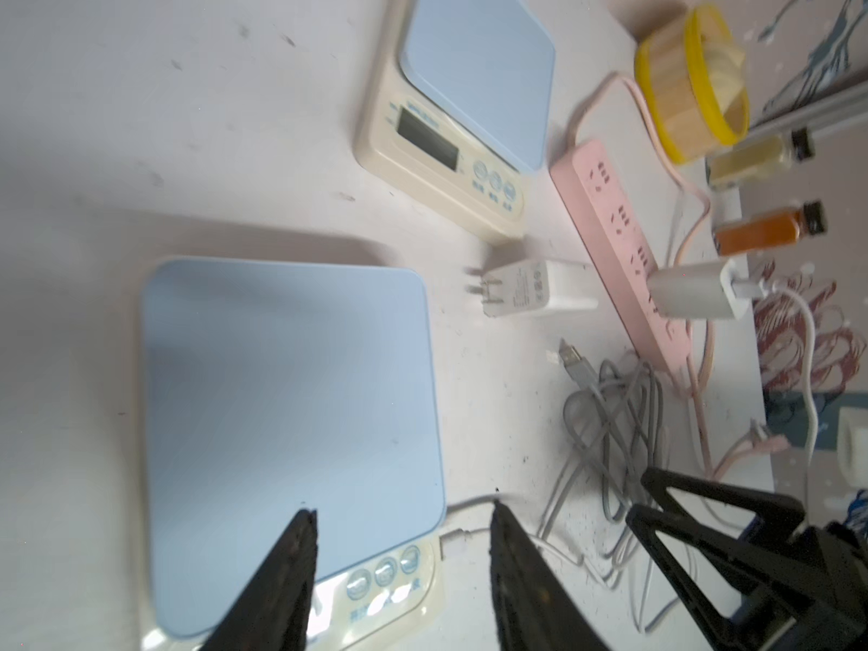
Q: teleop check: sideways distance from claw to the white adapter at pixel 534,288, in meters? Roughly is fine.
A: 0.09 m right.
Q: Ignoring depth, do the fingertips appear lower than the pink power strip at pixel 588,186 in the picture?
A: Yes.
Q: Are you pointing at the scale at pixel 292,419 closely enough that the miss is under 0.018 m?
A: No.
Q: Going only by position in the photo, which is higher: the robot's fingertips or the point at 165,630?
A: The robot's fingertips.
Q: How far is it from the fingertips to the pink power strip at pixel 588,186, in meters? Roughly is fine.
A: Around 0.32 m.
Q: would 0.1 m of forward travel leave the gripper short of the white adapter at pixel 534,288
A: Yes.
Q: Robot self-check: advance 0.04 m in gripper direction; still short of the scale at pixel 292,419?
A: Yes.
